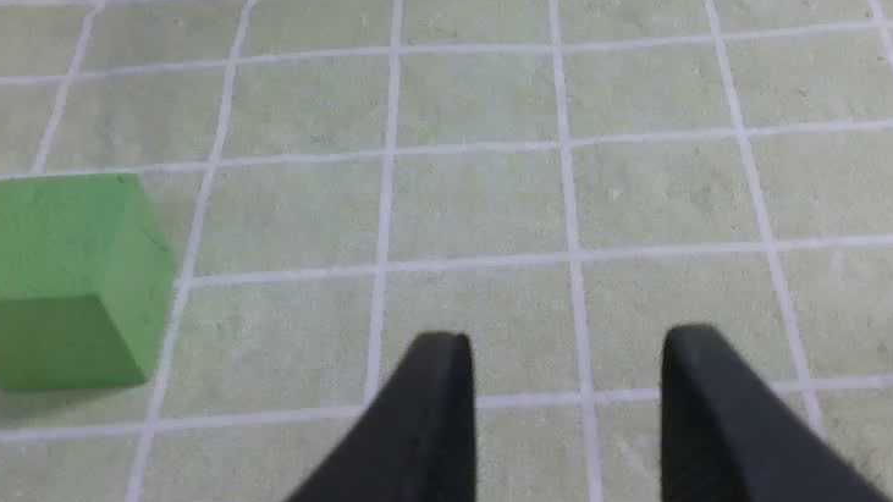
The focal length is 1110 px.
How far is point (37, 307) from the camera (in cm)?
23.4
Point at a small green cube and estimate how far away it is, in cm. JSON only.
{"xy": [56, 282], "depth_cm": 23.5}
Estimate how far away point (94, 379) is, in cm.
25.4
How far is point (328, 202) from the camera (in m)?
0.294
